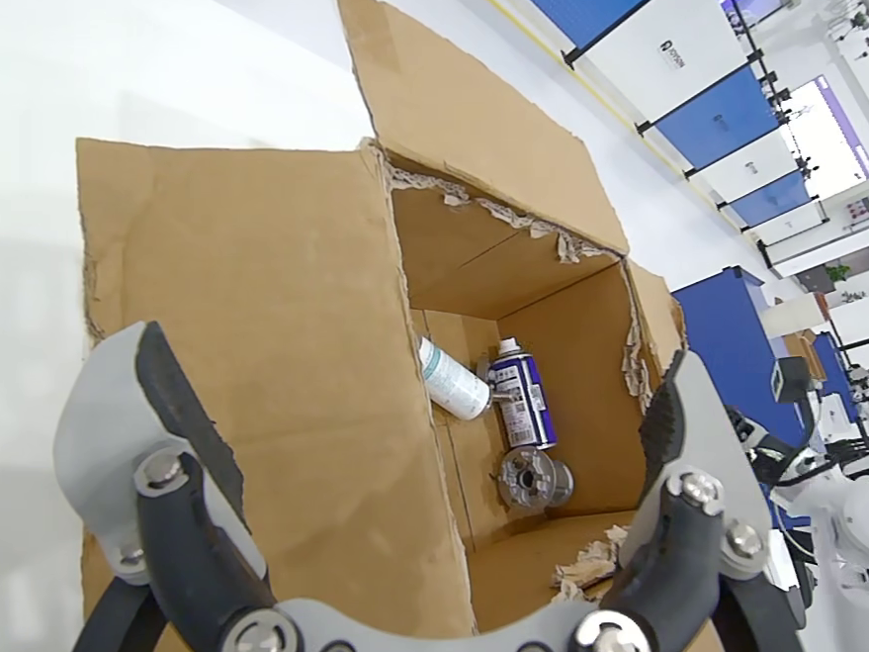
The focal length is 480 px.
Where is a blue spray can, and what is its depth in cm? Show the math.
Position in the image: (513, 374)
Edge pixels: (502, 340), (535, 447)
Span in pixels = √((535 - 502)² + (447 - 340)²) = 112 px
True span ≈ 11.4 cm
Depth = focal length · true span / span in pixels = 480 · 11.4 / 112 = 48.9 cm
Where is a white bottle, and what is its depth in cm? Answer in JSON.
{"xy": [456, 389], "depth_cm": 39.4}
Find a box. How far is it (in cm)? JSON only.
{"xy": [293, 280], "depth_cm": 17.8}
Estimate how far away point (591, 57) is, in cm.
362.7
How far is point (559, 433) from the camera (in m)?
0.47
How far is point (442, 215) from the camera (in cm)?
29.2
